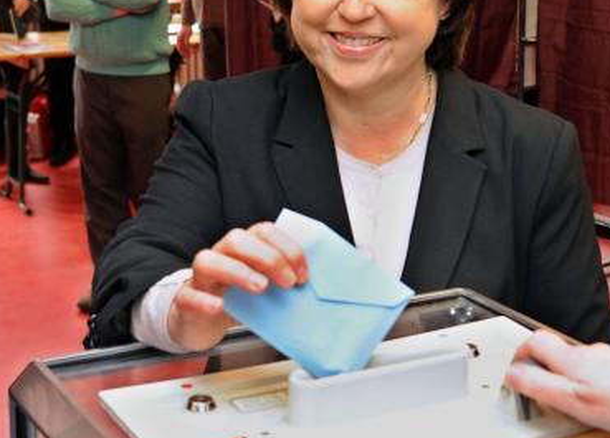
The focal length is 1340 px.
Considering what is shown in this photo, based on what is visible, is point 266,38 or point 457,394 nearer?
point 457,394

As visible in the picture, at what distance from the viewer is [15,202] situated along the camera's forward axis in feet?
20.9

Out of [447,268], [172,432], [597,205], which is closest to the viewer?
[172,432]

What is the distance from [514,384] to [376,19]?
28.6 inches

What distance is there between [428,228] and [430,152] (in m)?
0.11

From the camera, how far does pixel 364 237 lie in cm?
178

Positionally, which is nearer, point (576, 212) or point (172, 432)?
point (172, 432)

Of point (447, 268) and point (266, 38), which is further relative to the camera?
point (266, 38)

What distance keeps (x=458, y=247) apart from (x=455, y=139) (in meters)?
0.16

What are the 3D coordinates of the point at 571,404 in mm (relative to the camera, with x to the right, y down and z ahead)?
(218, 152, 1097)

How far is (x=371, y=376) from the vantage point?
3.63ft

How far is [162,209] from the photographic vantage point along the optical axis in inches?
68.4

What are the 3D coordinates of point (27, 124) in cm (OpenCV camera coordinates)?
(-135, -46, 662)

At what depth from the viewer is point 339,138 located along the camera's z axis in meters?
1.83

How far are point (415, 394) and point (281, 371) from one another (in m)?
0.13

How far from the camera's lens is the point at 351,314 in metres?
1.13

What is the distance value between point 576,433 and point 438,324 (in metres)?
0.30

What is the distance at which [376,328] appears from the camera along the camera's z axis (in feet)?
3.72

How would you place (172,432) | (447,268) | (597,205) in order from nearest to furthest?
(172,432) < (447,268) < (597,205)

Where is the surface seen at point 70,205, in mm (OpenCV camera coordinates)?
(-1093, -65, 6333)

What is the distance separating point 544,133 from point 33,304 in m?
3.38

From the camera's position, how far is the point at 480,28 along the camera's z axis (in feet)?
15.2

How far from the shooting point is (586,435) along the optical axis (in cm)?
108
